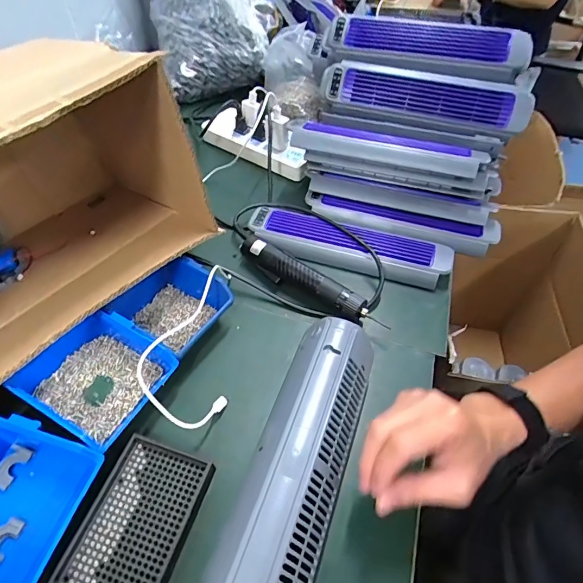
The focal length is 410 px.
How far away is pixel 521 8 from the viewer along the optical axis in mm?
1103

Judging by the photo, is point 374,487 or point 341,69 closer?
point 374,487

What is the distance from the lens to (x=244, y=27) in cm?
85.2

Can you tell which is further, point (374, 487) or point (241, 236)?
point (241, 236)

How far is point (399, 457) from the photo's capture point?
315 millimetres

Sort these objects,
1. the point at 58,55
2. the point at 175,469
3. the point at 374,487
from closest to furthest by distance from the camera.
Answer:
the point at 374,487 → the point at 175,469 → the point at 58,55

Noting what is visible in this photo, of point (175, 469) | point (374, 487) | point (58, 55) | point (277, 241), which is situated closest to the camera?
point (374, 487)

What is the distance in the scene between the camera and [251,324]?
0.539m

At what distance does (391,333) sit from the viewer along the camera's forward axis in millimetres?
536

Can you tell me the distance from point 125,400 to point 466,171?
54.1cm

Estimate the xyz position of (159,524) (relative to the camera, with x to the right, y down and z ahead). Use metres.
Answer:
(-0.124, 0.220, 0.388)

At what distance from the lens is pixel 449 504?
32.0 centimetres

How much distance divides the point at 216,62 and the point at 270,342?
64.8 centimetres

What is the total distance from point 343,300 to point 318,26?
76.3cm

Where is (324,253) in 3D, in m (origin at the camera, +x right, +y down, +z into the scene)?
(0.048, -0.056, 0.607)

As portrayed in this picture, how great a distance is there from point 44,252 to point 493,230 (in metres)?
0.660

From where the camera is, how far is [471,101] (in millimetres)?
628

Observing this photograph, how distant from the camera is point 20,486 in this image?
408 millimetres

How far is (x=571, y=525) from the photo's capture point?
33.1 centimetres

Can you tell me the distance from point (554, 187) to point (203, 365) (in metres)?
1.326

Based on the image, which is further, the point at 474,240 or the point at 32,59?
the point at 474,240

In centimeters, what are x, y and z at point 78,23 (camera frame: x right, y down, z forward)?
(-43.4, -54.7, 84.1)

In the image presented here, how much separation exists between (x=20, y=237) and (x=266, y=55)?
1.962 ft
